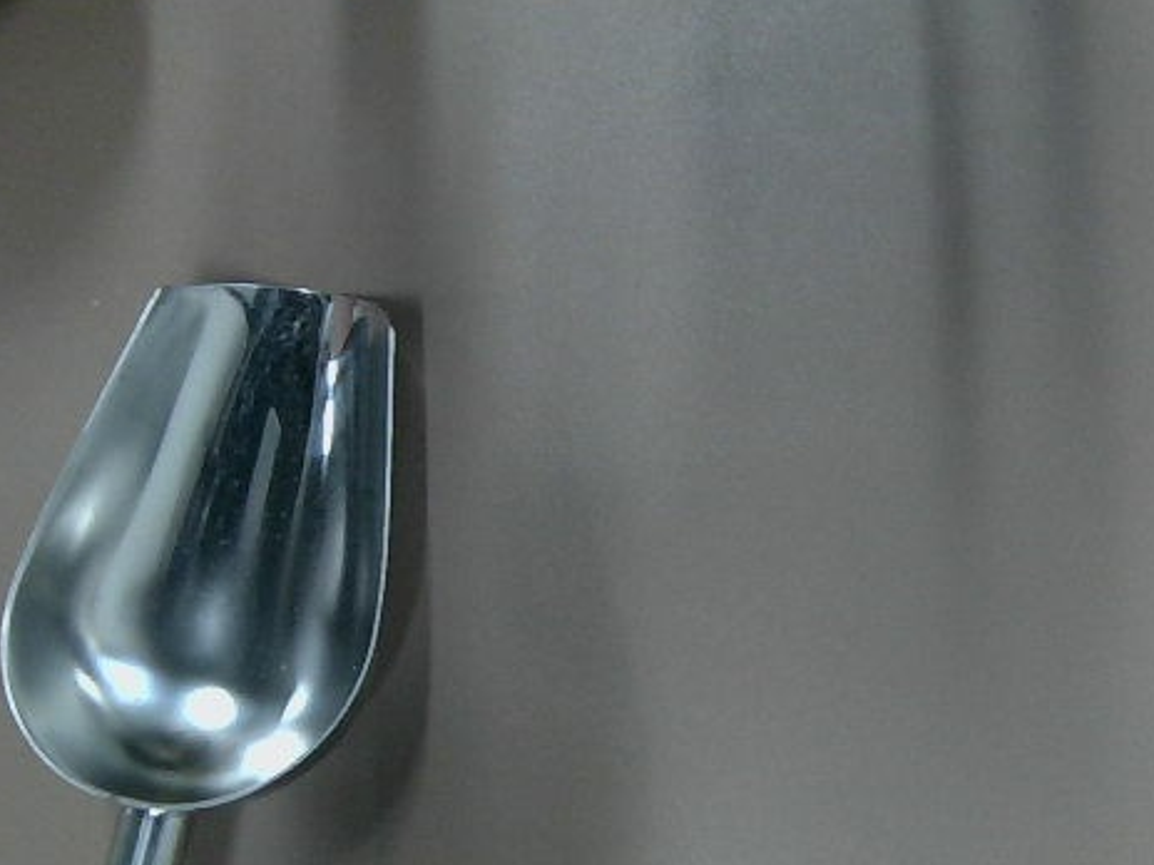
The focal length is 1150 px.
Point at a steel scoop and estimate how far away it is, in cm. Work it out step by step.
Location: (205, 587)
Endpoints: (0, 645), (282, 780)
Size in pixels = sqrt((282 - 0)^2 + (780 - 645)^2) = 313 px
Real size ≈ 7.5 cm
Distance from the camera = focal length * real size / size in pixels = 1150 * 7.5 / 313 = 27.6 cm
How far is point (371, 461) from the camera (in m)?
0.309
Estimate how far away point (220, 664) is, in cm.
28.5
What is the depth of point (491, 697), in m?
0.319
